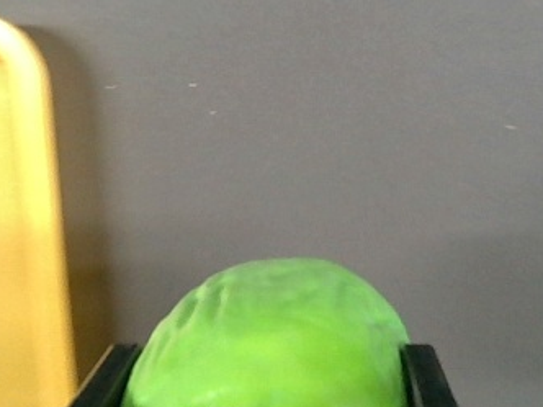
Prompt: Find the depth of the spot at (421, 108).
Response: I'd say 31.7 cm.

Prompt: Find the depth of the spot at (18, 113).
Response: I'd say 30.1 cm.

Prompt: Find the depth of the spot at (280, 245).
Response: I'd say 33.5 cm.

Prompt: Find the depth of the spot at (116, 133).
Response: I'd say 32.8 cm.

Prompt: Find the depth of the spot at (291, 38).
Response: I'd say 31.4 cm.

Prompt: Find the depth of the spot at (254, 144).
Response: I'd say 32.5 cm.

